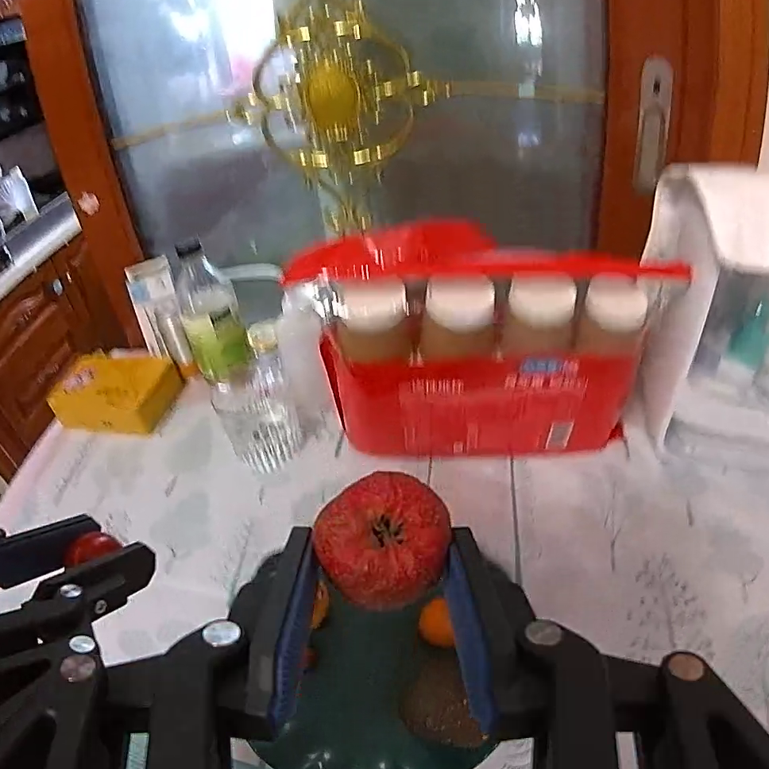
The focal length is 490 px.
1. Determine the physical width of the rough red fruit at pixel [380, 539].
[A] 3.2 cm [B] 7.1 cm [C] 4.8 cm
A
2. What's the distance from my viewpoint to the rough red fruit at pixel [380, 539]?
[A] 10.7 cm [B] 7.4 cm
A
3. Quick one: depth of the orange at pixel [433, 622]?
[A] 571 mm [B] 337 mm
B
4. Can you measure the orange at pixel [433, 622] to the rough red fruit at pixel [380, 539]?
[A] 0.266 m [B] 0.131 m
A
